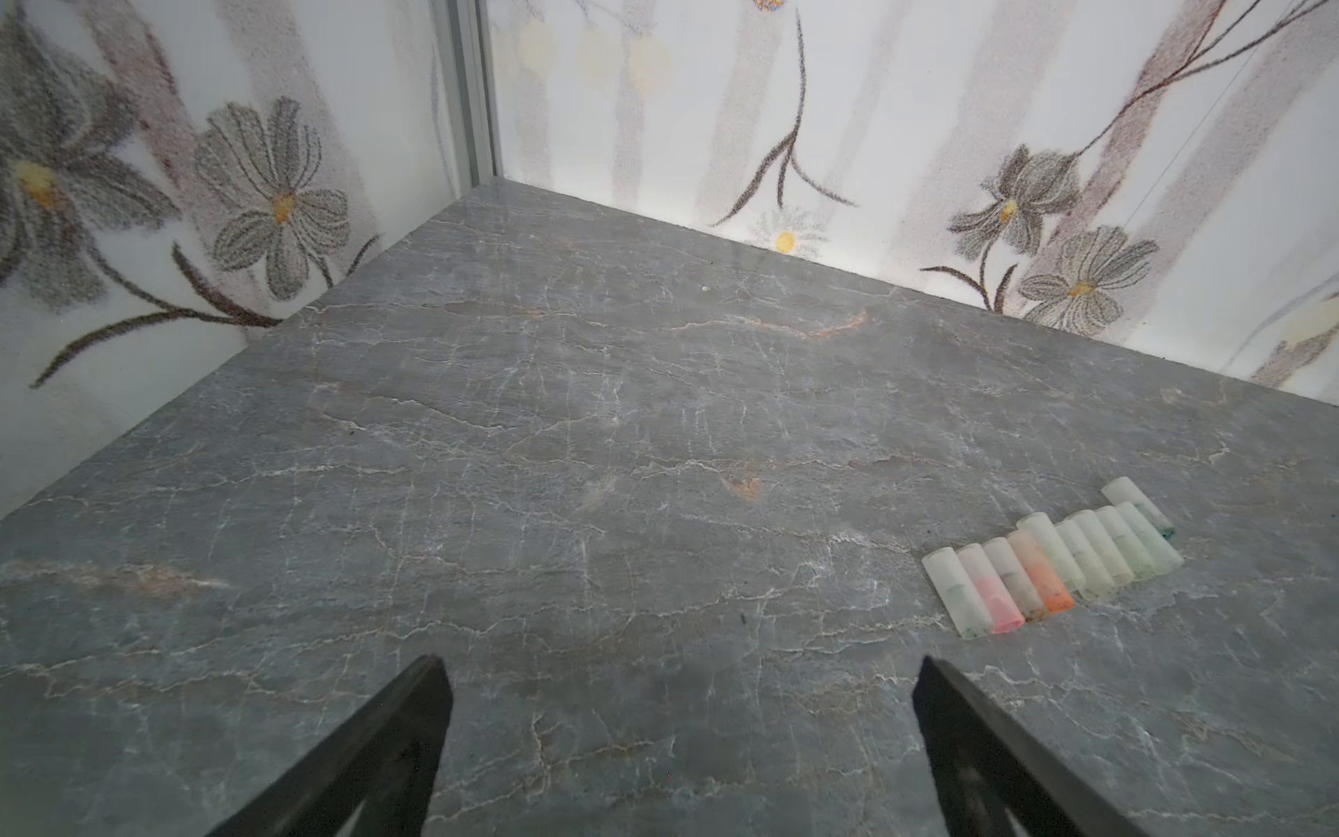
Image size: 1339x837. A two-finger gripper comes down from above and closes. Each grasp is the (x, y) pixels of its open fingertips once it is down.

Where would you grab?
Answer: [[1013, 504], [1118, 619]]

